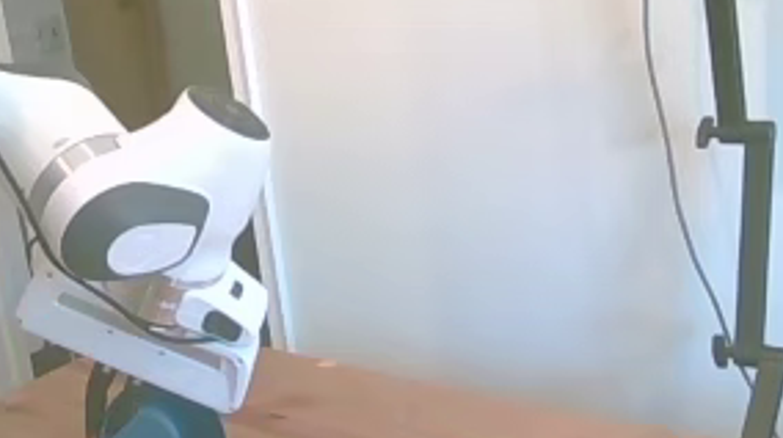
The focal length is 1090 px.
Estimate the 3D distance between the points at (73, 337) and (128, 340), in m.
0.05
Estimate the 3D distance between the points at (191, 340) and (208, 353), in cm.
2.7
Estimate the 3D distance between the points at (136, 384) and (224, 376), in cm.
8.0
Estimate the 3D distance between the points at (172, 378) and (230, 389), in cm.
4.8
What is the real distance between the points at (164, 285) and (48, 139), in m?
0.14
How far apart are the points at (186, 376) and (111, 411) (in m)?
0.09
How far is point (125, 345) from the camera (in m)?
0.88
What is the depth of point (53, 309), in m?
0.87
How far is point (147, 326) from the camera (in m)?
0.85
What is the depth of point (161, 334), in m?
0.87
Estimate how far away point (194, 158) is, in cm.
75.2
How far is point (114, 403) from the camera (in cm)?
91.6
